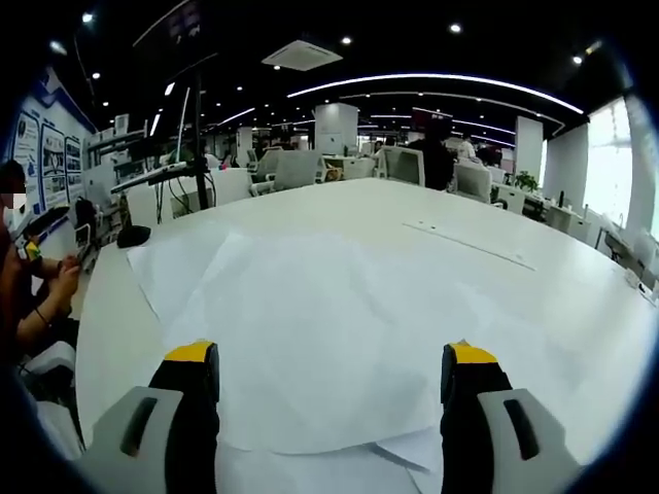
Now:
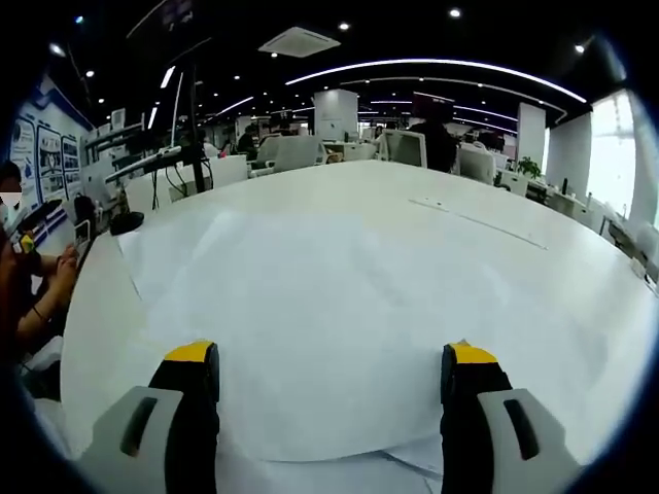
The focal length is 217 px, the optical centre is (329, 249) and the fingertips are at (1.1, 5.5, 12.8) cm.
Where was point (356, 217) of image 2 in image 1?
[355, 243]
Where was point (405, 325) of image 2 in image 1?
[394, 343]
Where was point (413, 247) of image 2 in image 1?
[405, 273]
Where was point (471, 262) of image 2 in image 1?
[458, 287]
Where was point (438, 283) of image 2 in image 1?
[426, 306]
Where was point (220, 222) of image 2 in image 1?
[225, 240]
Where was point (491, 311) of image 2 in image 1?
[476, 330]
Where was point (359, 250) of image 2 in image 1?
[355, 271]
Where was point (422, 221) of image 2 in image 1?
[415, 244]
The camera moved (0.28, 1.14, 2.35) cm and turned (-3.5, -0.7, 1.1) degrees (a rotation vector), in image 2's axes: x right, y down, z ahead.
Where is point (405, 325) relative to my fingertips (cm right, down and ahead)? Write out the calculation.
Match in image 1: (394, 343)
Lens distortion: small
Without the rotation = (394, 343) rotated by (3.5, 0.7, -1.1) degrees = (397, 327)
Parallax in x = 397 − 405 = -8 px, too small to triangulate
Depth by eye ≈ 13.3 cm
Right of the camera ≈ 5.0 cm
Down from the camera ≈ 5.1 cm
From the fingertips = (right, down, depth) − fingertips = (5.0, 5.1, 13.3) − (1.1, 5.5, 12.8) = (3.9, -0.4, 0.5) cm
Between the fingers? maybe
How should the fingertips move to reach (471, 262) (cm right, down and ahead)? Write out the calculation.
Match in image 1: (458, 287)
Lens distortion: too large to triangulate
Depth by eye ≈ 19.8 cm
Right of the camera ≈ 15.2 cm
Down from the camera ≈ 1.4 cm
From the fingertips = (right, down, depth) − fingertips = (15.2, 1.4, 19.8) − (1.1, 5.5, 12.8) = (14.1, -4.1, 7.0) cm
Between the fingers? no
